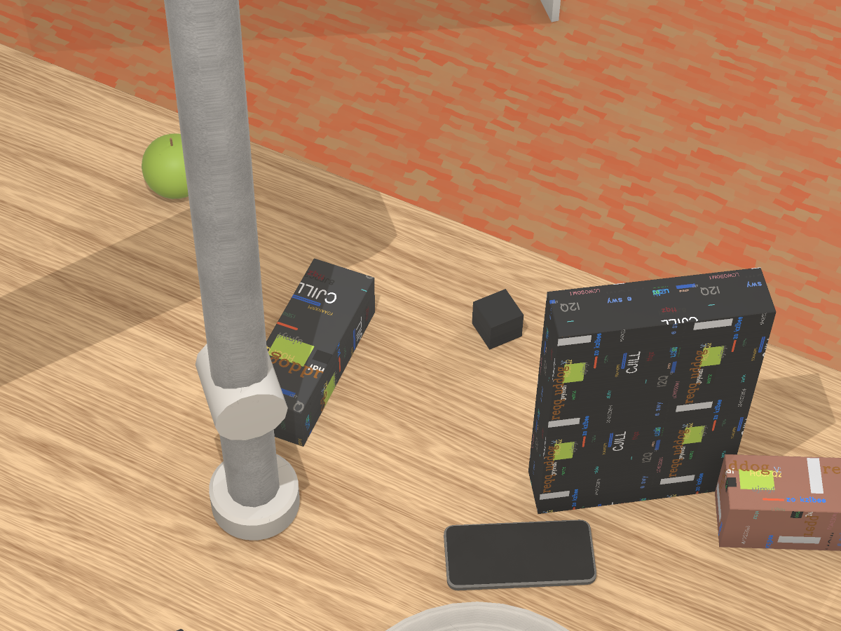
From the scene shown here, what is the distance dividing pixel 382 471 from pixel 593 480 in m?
0.211

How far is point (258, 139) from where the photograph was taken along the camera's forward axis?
3.016 m

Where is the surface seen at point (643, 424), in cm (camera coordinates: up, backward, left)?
(-9.9, -159.8, -20.3)

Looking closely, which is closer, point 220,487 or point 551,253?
point 220,487

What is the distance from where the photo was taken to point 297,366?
5.672 ft

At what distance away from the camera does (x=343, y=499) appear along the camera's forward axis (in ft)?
5.593

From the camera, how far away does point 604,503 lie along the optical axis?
5.571 ft

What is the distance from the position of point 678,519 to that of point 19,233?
77.4cm

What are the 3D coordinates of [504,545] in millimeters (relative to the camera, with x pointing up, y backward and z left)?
(-219, -1665, -80)

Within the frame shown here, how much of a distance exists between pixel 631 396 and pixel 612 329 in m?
0.105

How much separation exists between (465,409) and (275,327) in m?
0.208

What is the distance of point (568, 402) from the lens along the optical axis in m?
1.551

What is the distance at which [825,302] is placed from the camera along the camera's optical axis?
9.210ft

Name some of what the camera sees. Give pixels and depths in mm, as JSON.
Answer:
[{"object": "box", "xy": [317, 341], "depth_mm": 1747}]

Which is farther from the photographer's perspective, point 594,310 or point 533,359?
point 533,359

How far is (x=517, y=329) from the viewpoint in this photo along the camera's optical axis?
5.950ft

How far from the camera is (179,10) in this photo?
1.170m

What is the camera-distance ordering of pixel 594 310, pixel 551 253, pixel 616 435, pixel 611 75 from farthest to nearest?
pixel 611 75 > pixel 551 253 > pixel 616 435 > pixel 594 310
